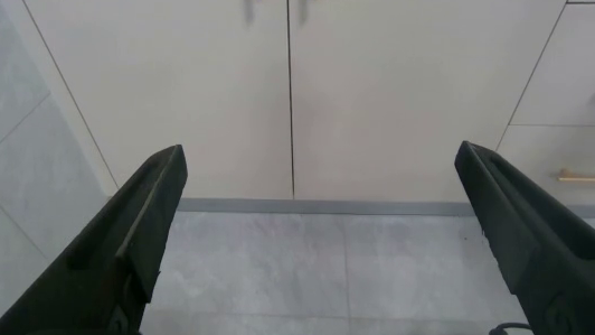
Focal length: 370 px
Could you tell me how far apart pixel (261, 205) and pixel (224, 171) really are?
Answer: Close to 0.190 m.
camera to pixel (261, 205) distance pls
Answer: It's 0.956 m away.
How far would I have to move to get from pixel (432, 7) to pixel (520, 122) in a straight line?
Answer: Estimated: 0.311 m.
Check whether the distance from the camera to pixel (520, 122) is below 2 m. True or false?
Answer: True.
